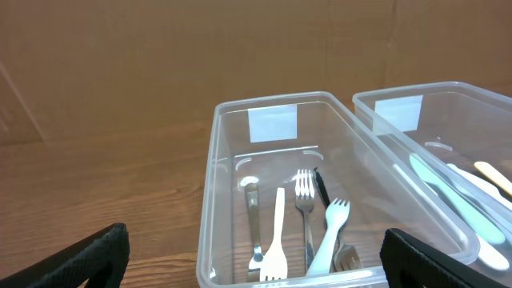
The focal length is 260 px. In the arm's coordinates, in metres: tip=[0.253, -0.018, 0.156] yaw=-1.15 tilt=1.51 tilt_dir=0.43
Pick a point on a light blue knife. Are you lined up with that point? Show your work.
Light blue knife: pixel (475, 219)
Spot straight below the gripper: below the picture
Offset right in the picture ≈ 0.230 m
Offset up in the picture ≈ 0.142 m
Picture right, in the arm's axes = (cos(yaw), sin(yaw)) = (cos(-1.15), sin(-1.15)) = (0.408, -0.913)
Picture up, in the arm's axes = (-sin(yaw), cos(yaw)) = (0.913, 0.408)
Move = offset right * picture right + offset up * picture up = 0.230 * (0.408, -0.913) + 0.142 * (0.913, 0.408) = (0.223, -0.152) m
New position = tip + move = (0.253, -0.018) + (0.223, -0.152) = (0.476, -0.170) m
Length of the move = sqrt(0.223^2 + (-0.152)^2) = 0.270 m
Lined up (within 0.02 m)? 0.270 >= 0.02, so no
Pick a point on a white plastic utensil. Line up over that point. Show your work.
White plastic utensil: pixel (338, 209)
Spot straight below the gripper: below the picture
Offset right in the picture ≈ 0.087 m
Offset up in the picture ≈ 0.169 m
Picture right, in the arm's axes = (cos(yaw), sin(yaw)) = (cos(-1.15), sin(-1.15)) = (0.408, -0.913)
Picture up, in the arm's axes = (-sin(yaw), cos(yaw)) = (0.913, 0.408)
Move = offset right * picture right + offset up * picture up = 0.087 * (0.408, -0.913) + 0.169 * (0.913, 0.408) = (0.190, -0.010) m
New position = tip + move = (0.253, -0.018) + (0.190, -0.010) = (0.443, -0.028) m
Length of the move = sqrt(0.190^2 + (-0.010)^2) = 0.190 m
Already lined up (within 0.02 m)? 0.190 >= 0.02, so no
